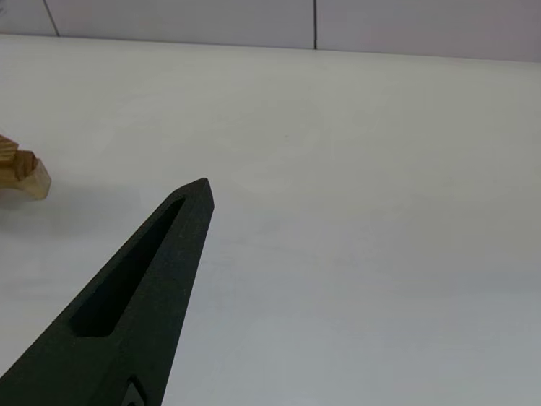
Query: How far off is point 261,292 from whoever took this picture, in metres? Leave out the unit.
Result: 0.354
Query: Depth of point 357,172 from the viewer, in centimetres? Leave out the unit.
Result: 45.5
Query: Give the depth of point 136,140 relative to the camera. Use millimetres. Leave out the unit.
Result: 530
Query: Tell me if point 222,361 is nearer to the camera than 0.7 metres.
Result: Yes
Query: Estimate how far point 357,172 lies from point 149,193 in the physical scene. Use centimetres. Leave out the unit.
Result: 19.6
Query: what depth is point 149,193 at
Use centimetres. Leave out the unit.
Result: 45.6
